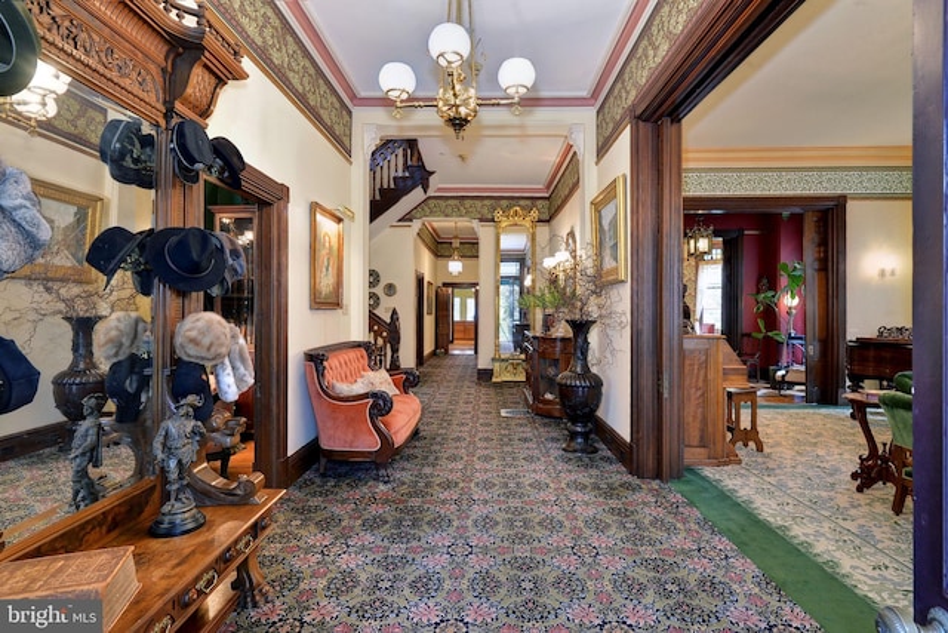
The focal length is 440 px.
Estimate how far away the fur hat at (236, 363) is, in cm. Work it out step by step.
Edges: (231, 323), (231, 403)
True size: about 32.4 cm
Size in pixels = 403 - 323 = 80 px
Depth = focal length * true size / size in pixels = 440 * 32.4 / 80 = 178.2 cm
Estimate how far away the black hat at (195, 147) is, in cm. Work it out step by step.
Edges: (183, 118), (194, 184)
True size: about 26.9 cm
Size in pixels = sqrt((194 - 183)^2 + (184 - 118)^2) = 67 px
Depth = focal length * true size / size in pixels = 440 * 26.9 / 67 = 176.7 cm
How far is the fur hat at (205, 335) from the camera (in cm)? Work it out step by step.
Edges: (173, 338), (231, 338)
True size: about 22.3 cm
Size in pixels = 231 - 173 = 58 px
Depth = focal length * true size / size in pixels = 440 * 22.3 / 58 = 169.2 cm
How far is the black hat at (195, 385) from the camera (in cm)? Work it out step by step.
Edges: (196, 362), (196, 419)
True size: about 22.2 cm
Size in pixels = 419 - 362 = 57 px
Depth = focal length * true size / size in pixels = 440 * 22.2 / 57 = 171.4 cm
